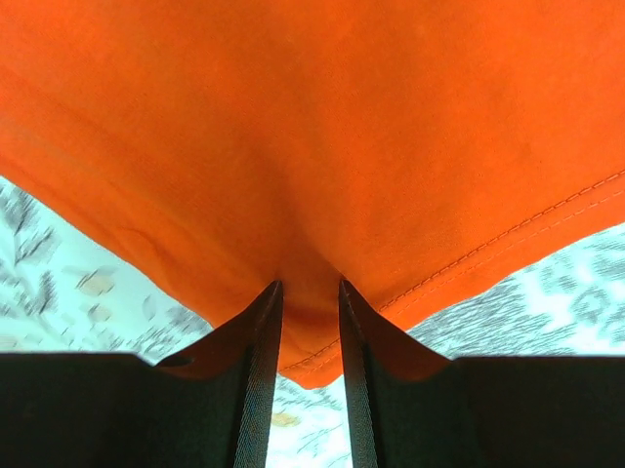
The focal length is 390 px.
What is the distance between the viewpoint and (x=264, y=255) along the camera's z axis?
0.457 ft

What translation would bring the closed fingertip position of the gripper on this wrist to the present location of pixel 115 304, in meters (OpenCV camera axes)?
(-0.081, 0.009, 0.011)

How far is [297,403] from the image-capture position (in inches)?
8.18

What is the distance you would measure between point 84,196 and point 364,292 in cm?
10.3

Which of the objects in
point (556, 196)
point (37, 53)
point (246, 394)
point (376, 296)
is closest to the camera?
point (246, 394)

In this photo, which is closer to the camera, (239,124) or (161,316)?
(239,124)

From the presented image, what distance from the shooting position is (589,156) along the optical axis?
11.3 centimetres

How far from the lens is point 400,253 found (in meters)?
0.136

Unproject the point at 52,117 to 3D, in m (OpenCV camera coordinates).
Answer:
(-0.075, -0.035, 0.109)

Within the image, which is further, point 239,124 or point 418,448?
point 239,124

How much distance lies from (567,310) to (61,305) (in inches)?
8.39

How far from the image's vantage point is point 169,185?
12.2cm

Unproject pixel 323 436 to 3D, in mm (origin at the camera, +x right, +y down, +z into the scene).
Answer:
(7, 121, 232)

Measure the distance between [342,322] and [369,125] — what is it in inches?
2.46

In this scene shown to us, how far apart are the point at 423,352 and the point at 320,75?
0.243 ft

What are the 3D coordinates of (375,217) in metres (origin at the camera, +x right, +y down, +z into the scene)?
(0.021, -0.007, 0.128)

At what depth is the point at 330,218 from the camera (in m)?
0.129

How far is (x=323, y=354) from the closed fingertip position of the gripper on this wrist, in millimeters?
39

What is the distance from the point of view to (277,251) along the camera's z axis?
0.138 m

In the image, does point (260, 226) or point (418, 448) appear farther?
point (260, 226)

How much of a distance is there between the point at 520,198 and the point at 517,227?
1.2 cm

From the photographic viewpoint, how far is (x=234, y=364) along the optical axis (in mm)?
70

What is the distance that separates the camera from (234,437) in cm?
6.3

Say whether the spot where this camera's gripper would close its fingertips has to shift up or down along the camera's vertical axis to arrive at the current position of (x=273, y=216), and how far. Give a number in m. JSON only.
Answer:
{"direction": "up", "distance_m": 0.026}

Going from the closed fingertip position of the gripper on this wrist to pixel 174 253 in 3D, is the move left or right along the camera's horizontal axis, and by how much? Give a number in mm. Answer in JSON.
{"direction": "left", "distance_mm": 49}

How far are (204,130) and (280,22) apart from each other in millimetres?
36

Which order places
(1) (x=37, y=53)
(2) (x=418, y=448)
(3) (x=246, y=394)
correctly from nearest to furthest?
1. (2) (x=418, y=448)
2. (3) (x=246, y=394)
3. (1) (x=37, y=53)
